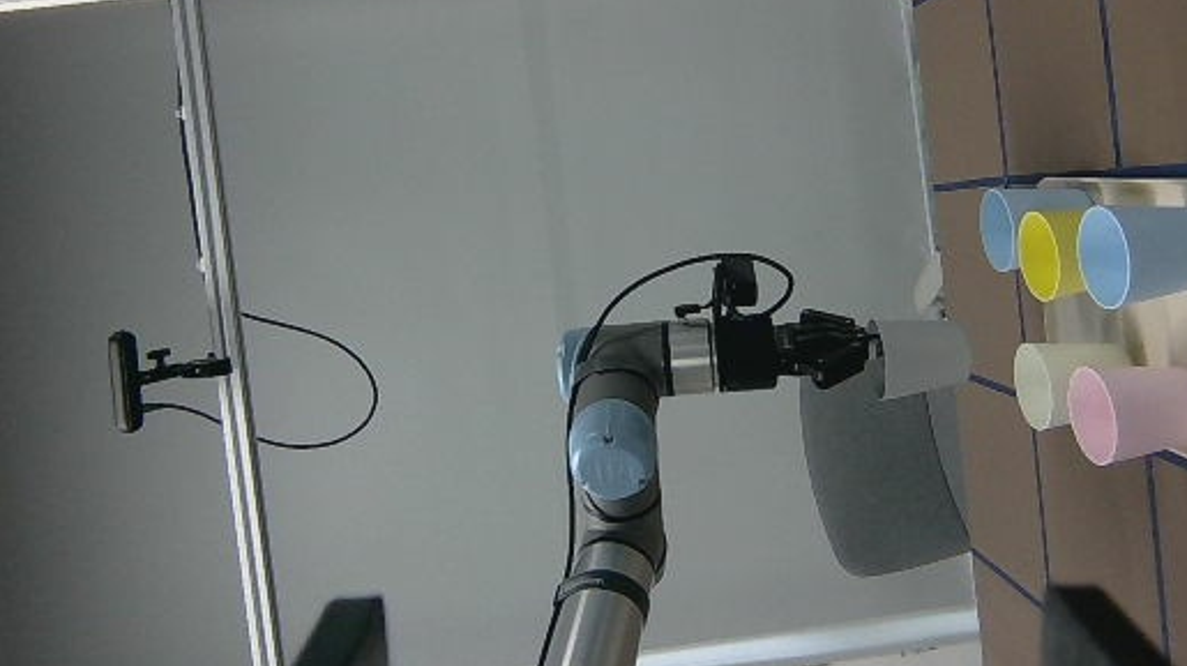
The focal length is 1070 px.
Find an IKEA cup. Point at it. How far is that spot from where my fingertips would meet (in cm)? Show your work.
Where the fingertips would meet: pixel (708, 616), depth ~ 16.0 cm
IKEA cup: pixel (1128, 413), depth ~ 80.4 cm
Ahead = object depth - fingertip depth = 80.4 - 16.0 = 64.4 cm
Right of the fingertips ~ 36.2 cm
Down from the fingertips ~ 8.0 cm
Distance = sqrt(ahead**2 + right**2 + down**2) = sqrt(64.4**2 + 36.2**2 + 8.0**2) = 74.3 cm
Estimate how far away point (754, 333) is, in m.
1.010
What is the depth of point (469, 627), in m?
2.540
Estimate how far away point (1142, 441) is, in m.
0.810
